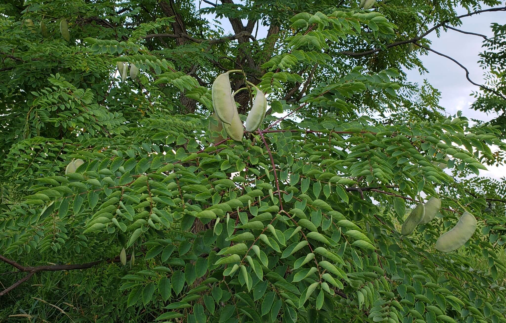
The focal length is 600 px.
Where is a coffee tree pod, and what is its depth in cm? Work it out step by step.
Location: (223, 98)
Endpoints: (220, 74), (227, 124)
Size in pixels = sqrt((227 - 220)^2 + (124 - 74)^2) = 50 px
True size ≈ 11.5 cm
Depth = focal length * true size / size in pixels = 600 * 11.5 / 50 = 138.0 cm
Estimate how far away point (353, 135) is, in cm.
155.6
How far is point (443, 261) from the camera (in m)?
1.72
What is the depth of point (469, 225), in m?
1.47
